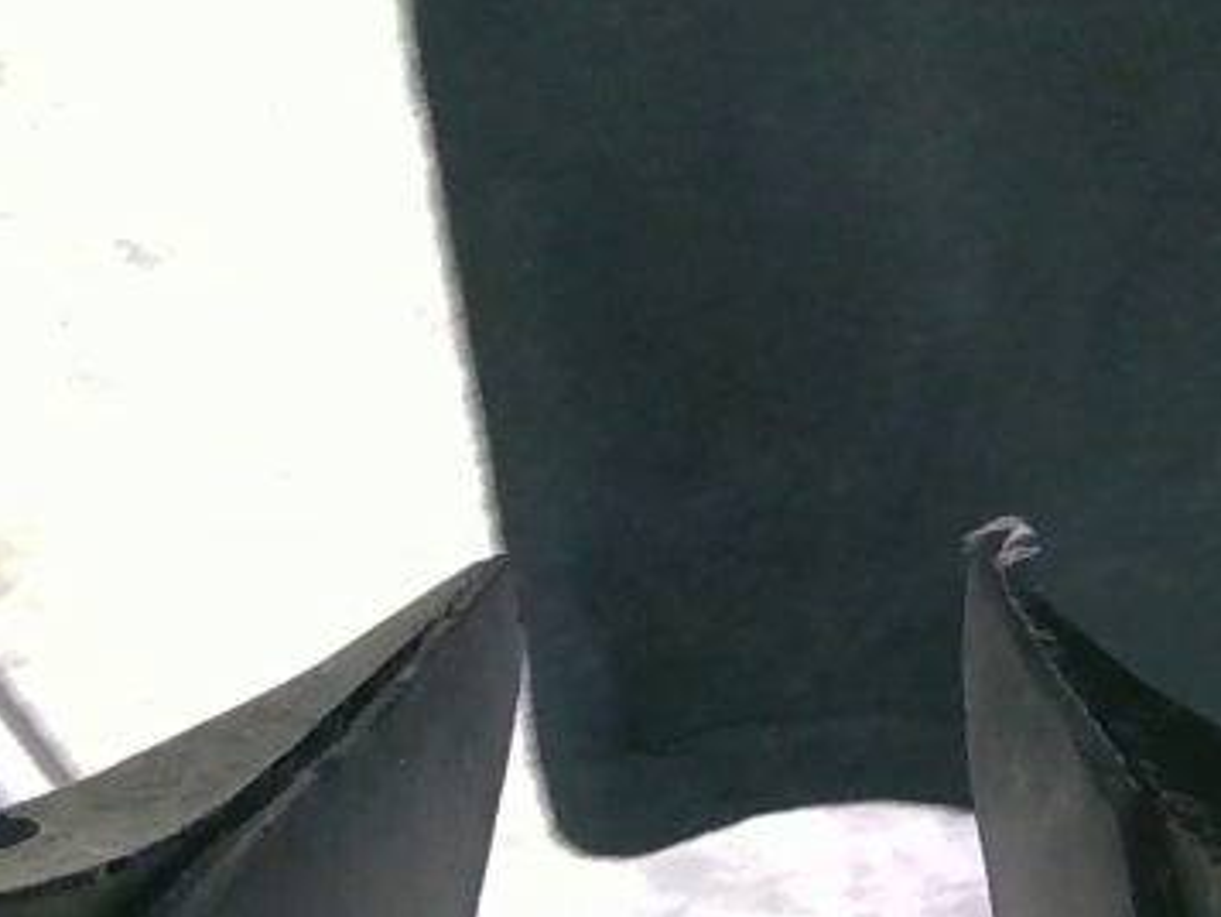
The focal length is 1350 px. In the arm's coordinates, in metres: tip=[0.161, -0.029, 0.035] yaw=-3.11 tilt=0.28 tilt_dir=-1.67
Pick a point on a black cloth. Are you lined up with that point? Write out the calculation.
Black cloth: pixel (1202, 90)
Spot straight below the gripper: (735, 449)
Error right in the image ≈ 0.052 m
Error up in the image ≈ 0.046 m
Image right, in the arm's axes = (cos(yaw), sin(yaw)) = (cos(-3.11), sin(-3.11)) = (-1.000, -0.032)
Image up, in the arm's axes = (-sin(yaw), cos(yaw)) = (0.032, -1.000)
Move = error right · image right + error up · image up = 0.052 · (-1.000, -0.032) + 0.046 · (0.032, -1.000) = (-0.051, -0.048) m
Target = tip + move = (0.161, -0.029) + (-0.051, -0.048) = (0.110, -0.077) m
Length of the move = √((-0.051)² + (-0.048)²) = 0.070 m
Lined up (within 0.02 m)? 0.070 ≥ 0.02, so no
